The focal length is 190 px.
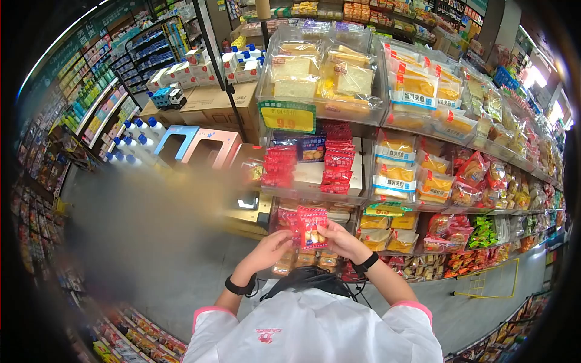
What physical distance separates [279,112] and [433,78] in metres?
0.400

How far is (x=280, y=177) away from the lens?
495 millimetres

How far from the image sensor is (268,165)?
0.499 meters

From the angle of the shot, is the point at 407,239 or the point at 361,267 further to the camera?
the point at 407,239

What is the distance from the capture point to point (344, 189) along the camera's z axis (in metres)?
0.470

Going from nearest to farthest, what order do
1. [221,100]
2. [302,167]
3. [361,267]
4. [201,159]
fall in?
[361,267] < [302,167] < [221,100] < [201,159]

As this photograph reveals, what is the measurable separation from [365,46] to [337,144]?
0.369 metres

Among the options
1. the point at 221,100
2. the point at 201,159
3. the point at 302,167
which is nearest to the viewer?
the point at 302,167

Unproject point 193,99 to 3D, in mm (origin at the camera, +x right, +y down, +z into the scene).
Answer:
(-421, -310, 668)

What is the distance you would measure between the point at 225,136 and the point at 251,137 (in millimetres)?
133

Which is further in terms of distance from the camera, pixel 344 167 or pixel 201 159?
pixel 201 159

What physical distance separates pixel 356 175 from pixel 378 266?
10.90 inches

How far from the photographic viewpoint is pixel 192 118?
675 millimetres

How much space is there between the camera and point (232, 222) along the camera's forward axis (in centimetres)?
97.6

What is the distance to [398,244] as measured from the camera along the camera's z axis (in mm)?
595

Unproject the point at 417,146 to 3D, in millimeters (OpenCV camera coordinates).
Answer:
(383, -81, 479)

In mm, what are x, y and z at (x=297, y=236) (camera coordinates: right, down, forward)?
(9, 156, 434)

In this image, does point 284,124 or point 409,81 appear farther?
point 284,124

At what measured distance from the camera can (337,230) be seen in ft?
1.426

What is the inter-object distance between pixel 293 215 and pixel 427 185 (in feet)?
1.307

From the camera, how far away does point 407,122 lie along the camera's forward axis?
0.377m

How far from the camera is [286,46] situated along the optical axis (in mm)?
437

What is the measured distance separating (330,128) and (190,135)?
551 mm
